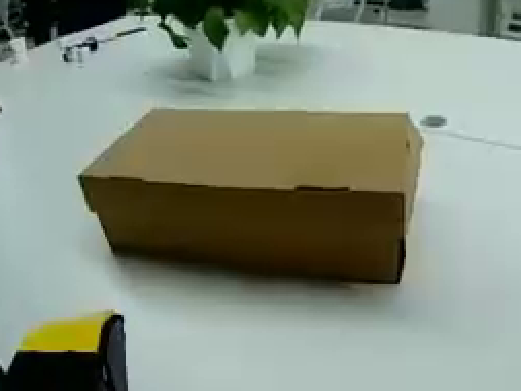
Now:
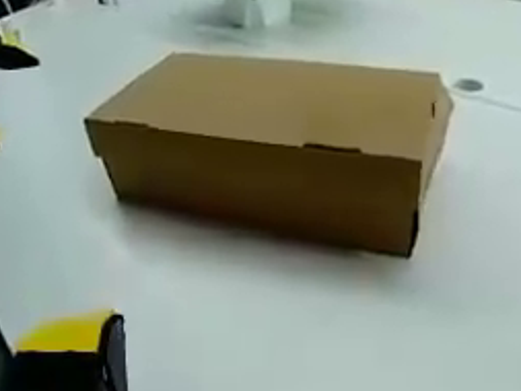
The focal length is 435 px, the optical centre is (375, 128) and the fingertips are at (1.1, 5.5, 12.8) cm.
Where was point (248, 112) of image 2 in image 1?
[237, 161]
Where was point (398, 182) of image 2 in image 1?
[385, 215]
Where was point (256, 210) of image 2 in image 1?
[250, 253]
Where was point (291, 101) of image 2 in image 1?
[273, 148]
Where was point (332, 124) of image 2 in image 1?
[316, 167]
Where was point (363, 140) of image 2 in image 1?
[350, 180]
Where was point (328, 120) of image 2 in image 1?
[311, 163]
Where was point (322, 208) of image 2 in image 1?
[313, 246]
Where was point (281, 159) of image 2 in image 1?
[273, 203]
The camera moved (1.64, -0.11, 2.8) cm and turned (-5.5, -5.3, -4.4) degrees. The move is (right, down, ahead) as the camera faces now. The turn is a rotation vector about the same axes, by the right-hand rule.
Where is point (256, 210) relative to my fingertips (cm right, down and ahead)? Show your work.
Match in image 1: (250, 253)
Lens distortion: too large to triangulate
Depth: about 33.5 cm
Right of the camera: about -9.5 cm
Down from the camera: about 6.6 cm
Offset = (right, down, depth) - fingertips = (-9.5, 6.6, 33.5) - (1.1, 5.5, 12.8) = (-10.6, 1.1, 20.7) cm
Between the fingers? no
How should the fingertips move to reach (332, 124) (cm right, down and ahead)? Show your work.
Match in image 1: (316, 167)
Lens distortion: small
With the camera's turn undone = (316, 167) rotated by (5.5, 5.3, 4.4) degrees = (356, 122)
Disparity in x = 356 - 332 = 24 px
Pixels from centre = 356 - 375 = -19 px
Depth = (focal length * move right - pixels from centre * move ahead) / disparity = (435 * 1.64 - (-19) * 2.8) / 24 = (713.4 - (-53.2)) / 24 = 766.6 / 24 = 31.9 cm
Right of the camera = (x - centre x) * depth / focal length = (332 - 375) * 31.9 / 435 = -3.2 cm
Down from the camera = (y - centre y) * depth / focal length = (124 - 128) * 31.9 / 435 = -0.3 cm
Offset = (right, down, depth) - fingertips = (-3.2, -0.3, 31.9) - (1.1, 5.5, 12.8) = (-4.3, -5.8, 19.1) cm
Between the fingers? no
